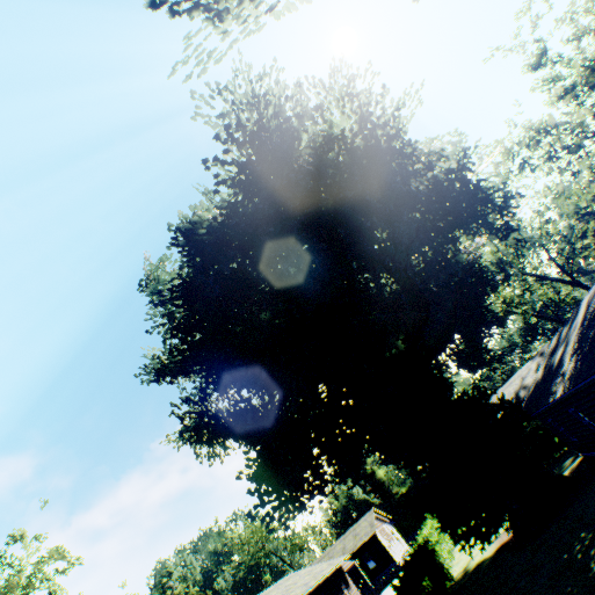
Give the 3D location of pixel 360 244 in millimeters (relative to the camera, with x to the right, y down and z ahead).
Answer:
(3590, -3119, 22614)

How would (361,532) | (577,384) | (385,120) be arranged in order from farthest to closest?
(361,532)
(385,120)
(577,384)

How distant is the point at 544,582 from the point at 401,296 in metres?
20.3

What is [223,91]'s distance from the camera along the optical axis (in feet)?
67.3

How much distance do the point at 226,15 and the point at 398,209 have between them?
54.1 ft

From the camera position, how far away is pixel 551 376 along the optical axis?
61.7 feet

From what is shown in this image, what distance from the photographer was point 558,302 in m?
57.7

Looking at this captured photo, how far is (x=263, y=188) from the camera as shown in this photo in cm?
1584

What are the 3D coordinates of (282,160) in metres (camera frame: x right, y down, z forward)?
(-0.75, -6.00, 16.76)

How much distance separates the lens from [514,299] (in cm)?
5903

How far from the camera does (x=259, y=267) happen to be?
21337 mm

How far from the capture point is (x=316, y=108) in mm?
18774

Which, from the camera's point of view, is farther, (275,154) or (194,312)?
(194,312)

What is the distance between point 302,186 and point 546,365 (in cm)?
1776

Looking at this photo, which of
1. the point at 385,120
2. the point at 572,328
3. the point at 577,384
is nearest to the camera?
the point at 577,384

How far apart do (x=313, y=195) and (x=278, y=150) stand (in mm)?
3751

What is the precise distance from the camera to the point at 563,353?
18.7 m

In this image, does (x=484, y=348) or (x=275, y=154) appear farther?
(x=484, y=348)

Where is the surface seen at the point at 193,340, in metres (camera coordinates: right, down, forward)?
(-8.00, 3.26, 27.40)

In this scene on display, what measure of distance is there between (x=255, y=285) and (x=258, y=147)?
883 centimetres

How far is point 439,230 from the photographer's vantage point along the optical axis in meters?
22.7

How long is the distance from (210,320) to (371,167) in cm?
1430

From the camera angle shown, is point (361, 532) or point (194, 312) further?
point (361, 532)
